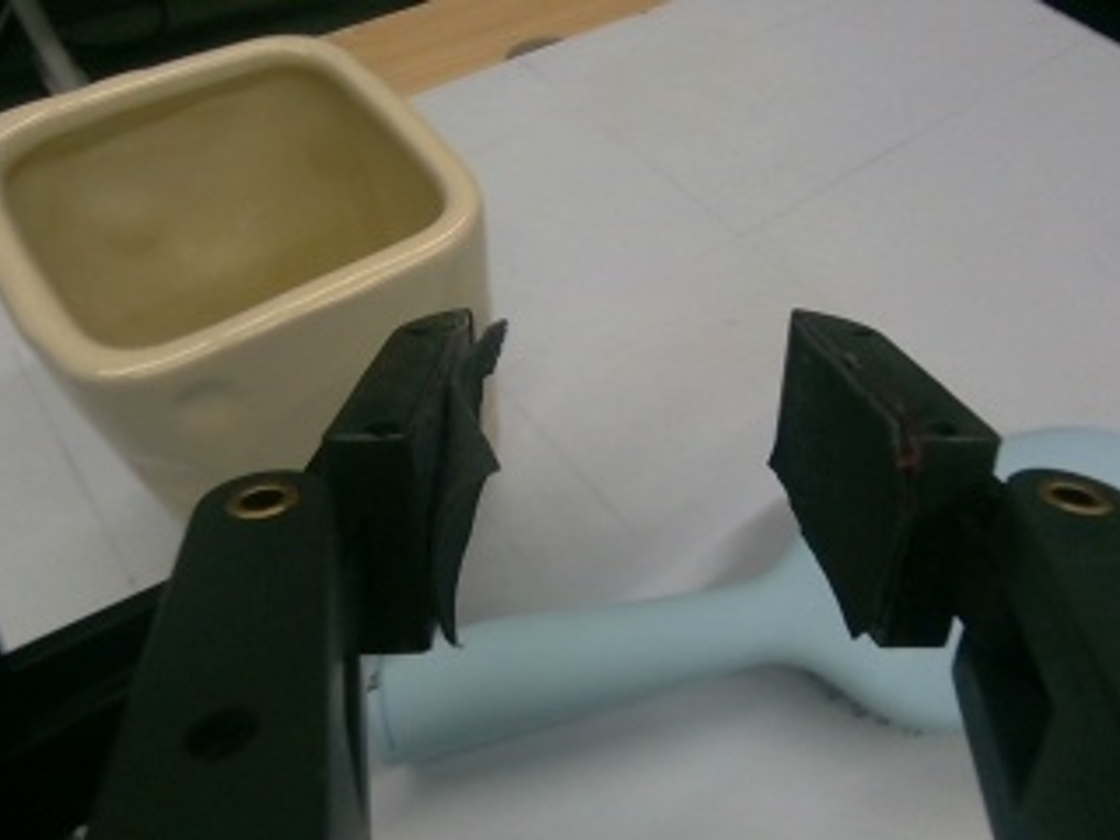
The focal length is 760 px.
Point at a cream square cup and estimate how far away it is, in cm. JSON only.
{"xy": [229, 246], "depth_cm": 19.4}
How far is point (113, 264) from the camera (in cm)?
18.0
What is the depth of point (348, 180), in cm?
19.0
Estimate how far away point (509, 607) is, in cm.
21.2
